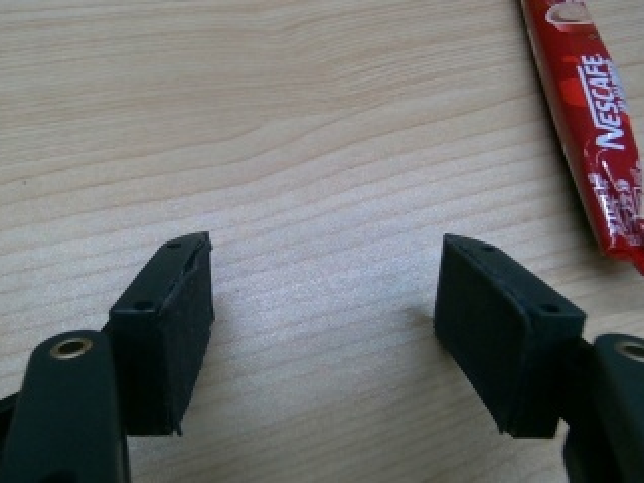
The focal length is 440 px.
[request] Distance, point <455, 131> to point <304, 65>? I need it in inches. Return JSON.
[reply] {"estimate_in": 2.3}
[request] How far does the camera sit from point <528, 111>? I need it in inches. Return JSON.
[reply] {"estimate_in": 6.1}
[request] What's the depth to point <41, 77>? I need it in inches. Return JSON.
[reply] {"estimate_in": 5.7}
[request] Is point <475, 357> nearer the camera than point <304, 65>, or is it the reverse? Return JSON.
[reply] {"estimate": "point <475, 357>"}
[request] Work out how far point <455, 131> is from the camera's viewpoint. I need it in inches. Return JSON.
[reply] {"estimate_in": 5.8}
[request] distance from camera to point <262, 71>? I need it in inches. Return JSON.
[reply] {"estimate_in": 6.1}
